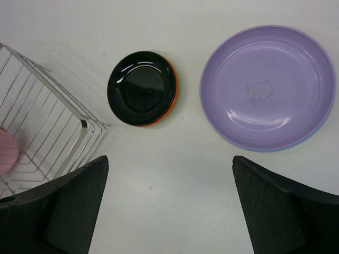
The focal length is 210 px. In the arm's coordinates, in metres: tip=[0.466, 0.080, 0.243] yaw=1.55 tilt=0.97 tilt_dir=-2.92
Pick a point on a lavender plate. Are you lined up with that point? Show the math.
Lavender plate: pixel (267, 87)
Spot straight below the gripper: (215, 151)
Gap right in the picture: about 0.093 m
Gap up in the picture: about 0.108 m
Picture right, in the arm's axes = (cos(yaw), sin(yaw)) = (cos(1.55), sin(1.55)) = (0.021, 1.000)
Picture up, in the arm's axes = (-sin(yaw), cos(yaw)) = (-1.000, 0.021)
Move = gap right * picture right + gap up * picture up = 0.093 * (0.021, 1.000) + 0.108 * (-1.000, 0.021) = (-0.106, 0.095) m
Goal = tip + move = (0.466, 0.080) + (-0.106, 0.095) = (0.360, 0.175) m
Length of the move = sqrt((-0.106)^2 + 0.095^2) = 0.142 m
Lined up (within 0.02 m)? 0.142 >= 0.02, so no
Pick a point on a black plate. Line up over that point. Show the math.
Black plate: pixel (143, 87)
Spot straight below the gripper: (215, 151)
Gap right in the picture: about -0.137 m
Gap up in the picture: about 0.129 m
Picture right, in the arm's axes = (cos(yaw), sin(yaw)) = (cos(1.55), sin(1.55)) = (0.021, 1.000)
Picture up, in the arm's axes = (-sin(yaw), cos(yaw)) = (-1.000, 0.021)
Move = gap right * picture right + gap up * picture up = -0.137 * (0.021, 1.000) + 0.129 * (-1.000, 0.021) = (-0.132, -0.134) m
Goal = tip + move = (0.466, 0.080) + (-0.132, -0.134) = (0.334, -0.054) m
Length of the move = sqrt((-0.132)^2 + (-0.134)^2) = 0.188 m
Lined up before moving (within 0.02 m)? 0.188 >= 0.02, so no
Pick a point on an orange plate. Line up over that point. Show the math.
Orange plate: pixel (176, 93)
Spot straight below the gripper: (215, 151)
Gap right in the picture: about -0.065 m
Gap up in the picture: about 0.110 m
Picture right, in the arm's axes = (cos(yaw), sin(yaw)) = (cos(1.55), sin(1.55)) = (0.021, 1.000)
Picture up, in the arm's axes = (-sin(yaw), cos(yaw)) = (-1.000, 0.021)
Move = gap right * picture right + gap up * picture up = -0.065 * (0.021, 1.000) + 0.110 * (-1.000, 0.021) = (-0.111, -0.063) m
Goal = tip + move = (0.466, 0.080) + (-0.111, -0.063) = (0.355, 0.017) m
Length of the move = sqrt((-0.111)^2 + (-0.063)^2) = 0.128 m
Lined up before moving (within 0.02 m)? 0.128 >= 0.02, so no
